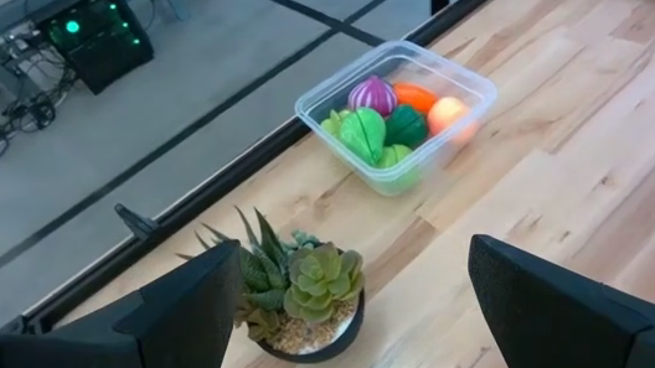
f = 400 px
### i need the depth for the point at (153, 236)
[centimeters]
Maybe 46.9 centimeters.

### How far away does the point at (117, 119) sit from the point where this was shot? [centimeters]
Its depth is about 226.7 centimeters.

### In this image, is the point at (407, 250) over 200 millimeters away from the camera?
yes

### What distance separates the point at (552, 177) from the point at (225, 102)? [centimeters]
192.4 centimeters or so.

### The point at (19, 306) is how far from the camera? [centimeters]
The depth is 158.2 centimeters.

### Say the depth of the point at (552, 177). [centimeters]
Close to 41.5 centimeters.

